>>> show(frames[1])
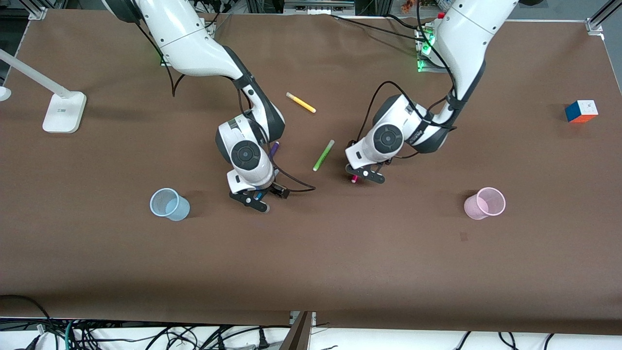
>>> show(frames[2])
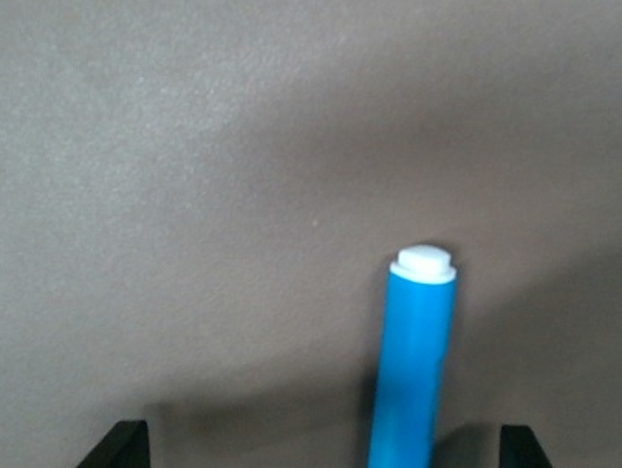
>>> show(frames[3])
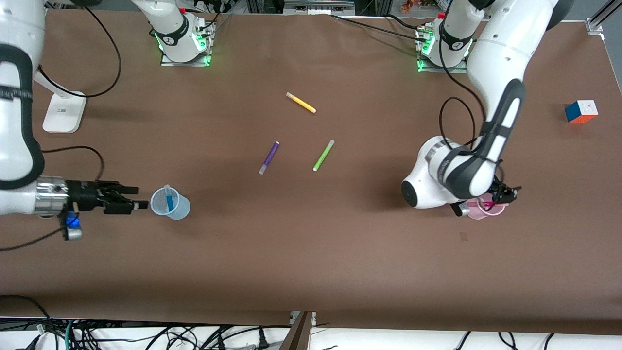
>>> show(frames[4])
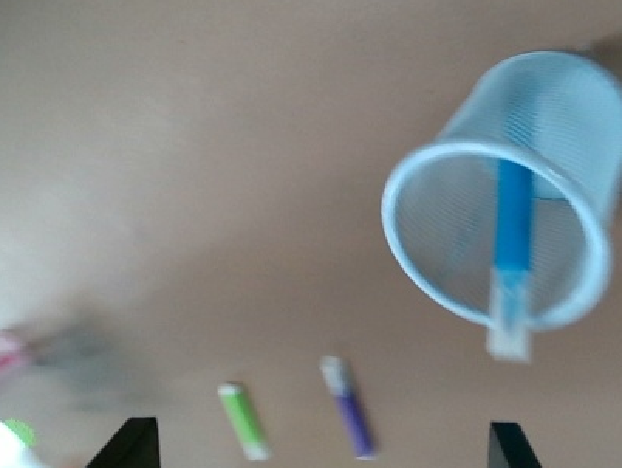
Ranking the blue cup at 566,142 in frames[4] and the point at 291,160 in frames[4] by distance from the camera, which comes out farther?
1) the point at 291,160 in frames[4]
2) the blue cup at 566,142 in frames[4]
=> 1
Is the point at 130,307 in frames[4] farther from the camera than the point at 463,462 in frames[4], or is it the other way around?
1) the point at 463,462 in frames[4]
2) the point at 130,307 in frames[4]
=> 2
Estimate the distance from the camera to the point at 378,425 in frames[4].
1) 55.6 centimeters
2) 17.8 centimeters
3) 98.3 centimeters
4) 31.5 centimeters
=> 1
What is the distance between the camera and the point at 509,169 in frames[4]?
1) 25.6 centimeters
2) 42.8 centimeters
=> 1
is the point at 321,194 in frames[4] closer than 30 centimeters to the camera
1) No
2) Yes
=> 1
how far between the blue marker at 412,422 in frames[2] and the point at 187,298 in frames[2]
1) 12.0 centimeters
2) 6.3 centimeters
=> 2
